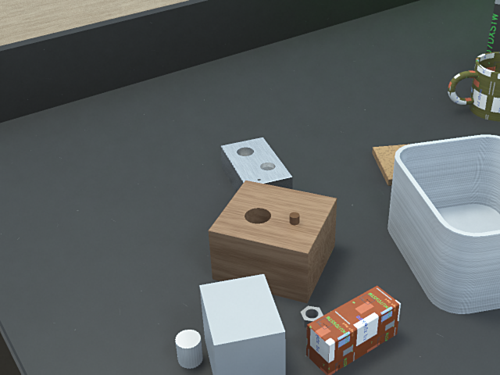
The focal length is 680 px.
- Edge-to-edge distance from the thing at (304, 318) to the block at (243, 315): 4 cm
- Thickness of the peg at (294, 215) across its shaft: 1 cm
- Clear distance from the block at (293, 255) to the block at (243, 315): 5 cm
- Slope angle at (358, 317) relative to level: 0°
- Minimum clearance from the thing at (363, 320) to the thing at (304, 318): 2 cm
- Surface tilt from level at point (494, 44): 90°
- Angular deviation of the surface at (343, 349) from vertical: 0°
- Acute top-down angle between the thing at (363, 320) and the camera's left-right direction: 35°
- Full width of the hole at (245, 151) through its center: 2 cm
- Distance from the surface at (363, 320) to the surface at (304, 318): 7 cm
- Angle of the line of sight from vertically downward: 56°
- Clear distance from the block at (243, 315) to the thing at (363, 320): 3 cm
